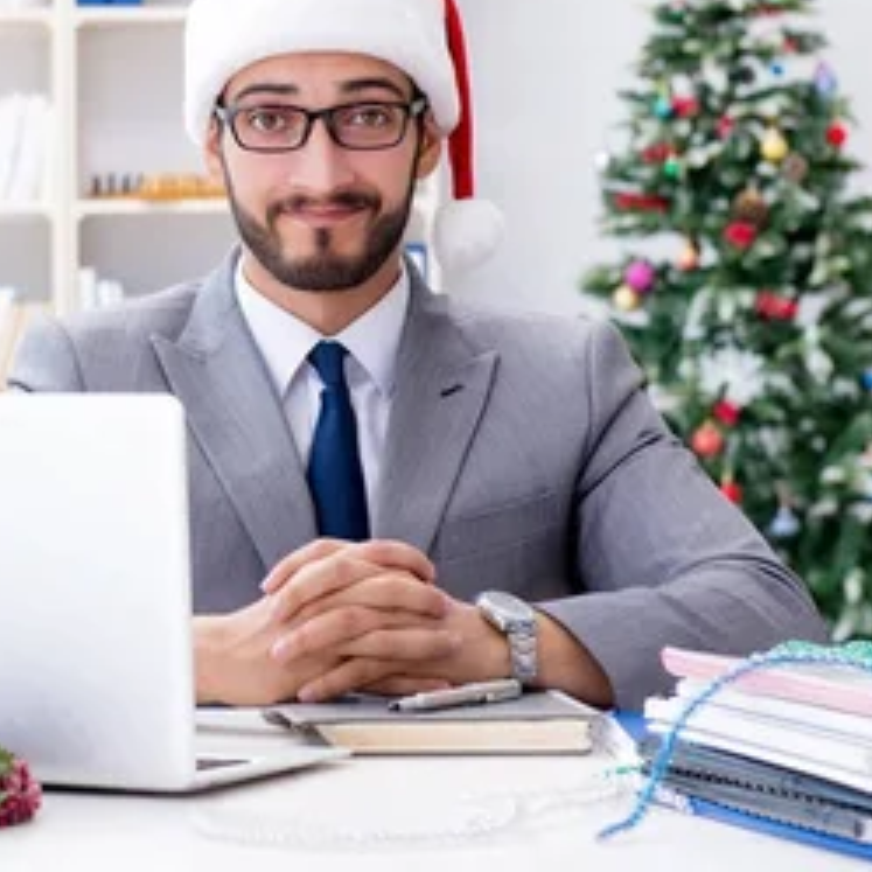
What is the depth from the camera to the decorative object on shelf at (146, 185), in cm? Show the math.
Edge pixels: (84, 186), (223, 188)
Actual size across the view: about 27.6 cm
Apparent size = sqrt((223 - 84)^2 + (188 - 186)^2) = 139 px
Focal length: about 2640 px
Distance from the camera = focal length * actual size / apparent size = 2640 * 27.6 / 139 = 524.2 cm
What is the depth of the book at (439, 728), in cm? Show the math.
Edge pixels: (276, 724), (604, 724)
Actual size across the view: about 23.8 cm
Apparent size = 604 - 276 = 328 px
Distance from the camera = focal length * actual size / apparent size = 2640 * 23.8 / 328 = 191.6 cm
